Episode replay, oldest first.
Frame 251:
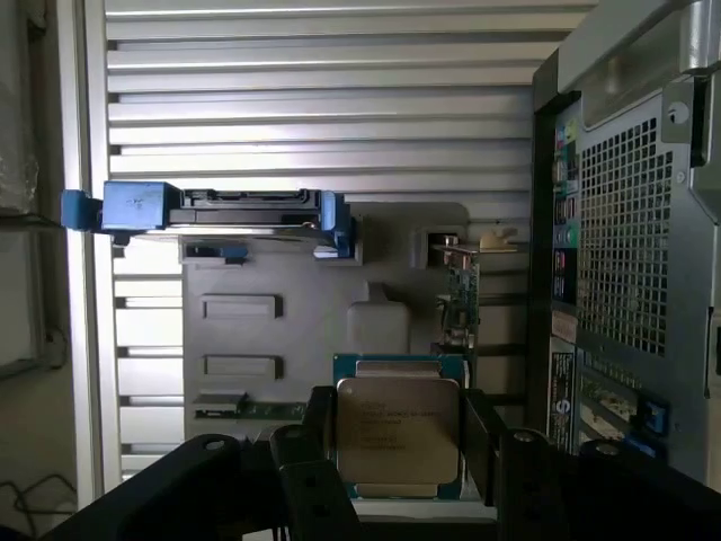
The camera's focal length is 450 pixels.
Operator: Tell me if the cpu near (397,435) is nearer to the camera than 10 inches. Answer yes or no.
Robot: yes
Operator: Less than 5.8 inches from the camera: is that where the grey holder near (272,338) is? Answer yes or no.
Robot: no
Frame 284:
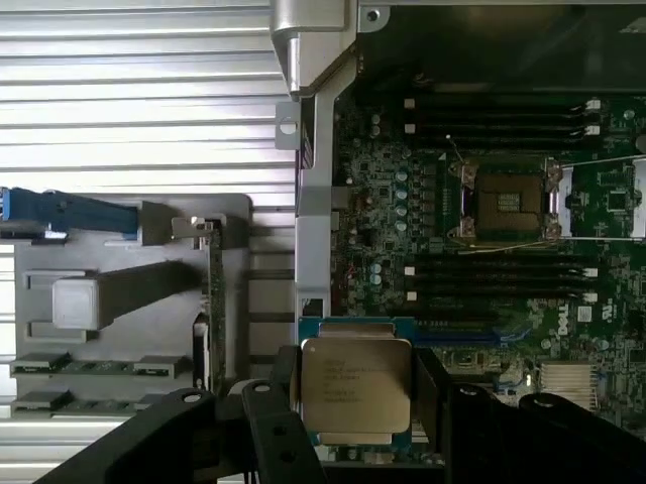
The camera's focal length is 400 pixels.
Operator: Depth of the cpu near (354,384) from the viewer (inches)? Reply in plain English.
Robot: 5.5 inches.
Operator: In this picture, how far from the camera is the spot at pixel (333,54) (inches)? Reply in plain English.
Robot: 7.5 inches from the camera.
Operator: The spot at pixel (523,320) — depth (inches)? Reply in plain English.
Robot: 13.4 inches.
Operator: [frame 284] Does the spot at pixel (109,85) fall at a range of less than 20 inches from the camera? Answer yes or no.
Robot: yes
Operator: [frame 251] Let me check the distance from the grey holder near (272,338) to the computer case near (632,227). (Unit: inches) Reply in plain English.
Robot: Estimated: 9.7 inches.
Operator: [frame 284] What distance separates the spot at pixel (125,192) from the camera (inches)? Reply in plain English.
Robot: The camera is 14.4 inches from the spot at pixel (125,192).
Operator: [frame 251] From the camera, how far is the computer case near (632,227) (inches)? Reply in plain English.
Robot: Close to 8.7 inches.
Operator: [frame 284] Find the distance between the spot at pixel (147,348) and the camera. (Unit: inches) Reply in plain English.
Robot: Roughly 14.2 inches from the viewpoint.
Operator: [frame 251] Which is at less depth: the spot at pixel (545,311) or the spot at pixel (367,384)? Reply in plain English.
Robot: It looks like the spot at pixel (367,384) is nearer.
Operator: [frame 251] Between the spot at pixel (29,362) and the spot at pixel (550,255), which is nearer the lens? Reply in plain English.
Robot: The spot at pixel (550,255) is closer.
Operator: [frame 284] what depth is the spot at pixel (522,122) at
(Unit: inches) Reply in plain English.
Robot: Depth: 13.1 inches.
